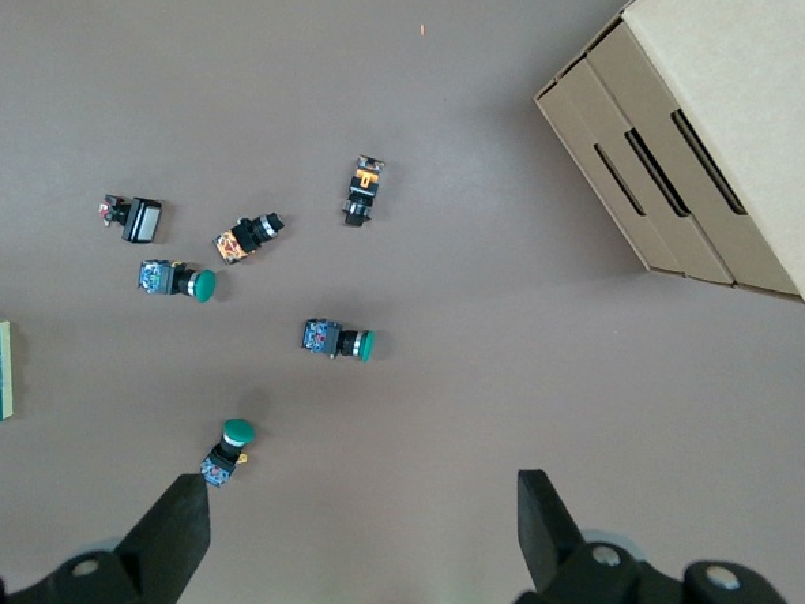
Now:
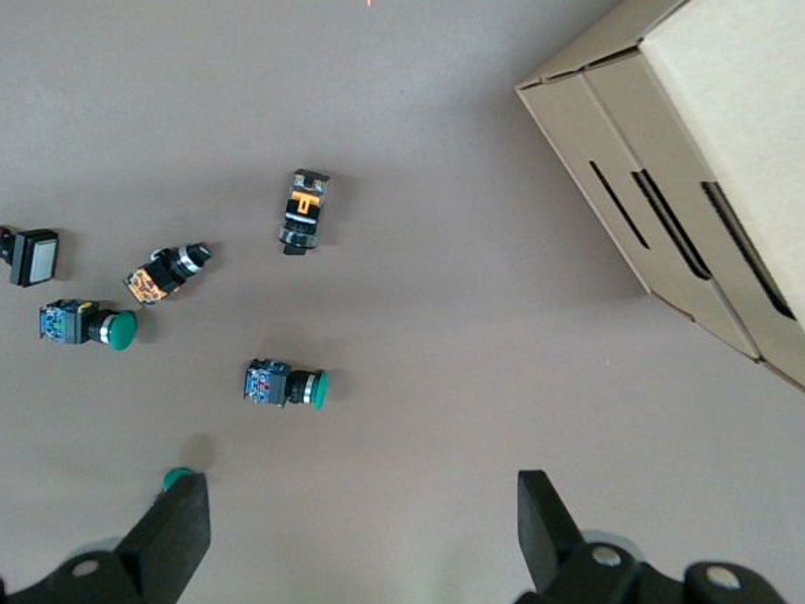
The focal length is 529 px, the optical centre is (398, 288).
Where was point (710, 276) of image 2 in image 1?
[688, 213]
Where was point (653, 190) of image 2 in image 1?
[640, 146]
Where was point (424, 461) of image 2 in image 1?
[454, 421]
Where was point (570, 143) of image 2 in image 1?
[578, 134]
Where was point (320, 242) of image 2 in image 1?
[374, 217]
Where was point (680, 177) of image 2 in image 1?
[657, 120]
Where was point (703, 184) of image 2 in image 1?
[672, 116]
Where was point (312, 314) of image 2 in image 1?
[363, 279]
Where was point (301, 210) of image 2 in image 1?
[363, 185]
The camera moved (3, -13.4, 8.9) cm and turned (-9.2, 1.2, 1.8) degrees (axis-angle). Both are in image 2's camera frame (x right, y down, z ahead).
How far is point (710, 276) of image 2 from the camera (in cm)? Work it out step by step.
In image 1: (688, 213)
Lens distortion: small
Corrected for the turn = (688, 213) rotated by (9.2, -1.2, -1.8) degrees = (680, 116)
Shift in y = 116 - 276 = -160 px
Pixels from centre = 116 - 288 = -172 px
Depth = (focal length * move down - pixels from centre * move ahead) / shift = (529 * (-13.4) - (-172) * 8.9) / (-160) = (-7088.6 - (-1530.8)) / (-160) = -5557.8 / (-160) = 34.7 cm
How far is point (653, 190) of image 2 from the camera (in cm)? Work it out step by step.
In image 1: (640, 146)
Lens distortion: small
Corrected for the turn = (640, 146) rotated by (9.2, -1.2, -1.8) degrees = (635, 44)
Shift in y = 44 - 190 = -146 px
Pixels from centre = 44 - 288 = -244 px
Depth = (focal length * move down - pixels from centre * move ahead) / shift = (529 * (-13.4) - (-244) * 8.9) / (-146) = (-7088.6 - (-2171.6)) / (-146) = -4917 / (-146) = 33.7 cm
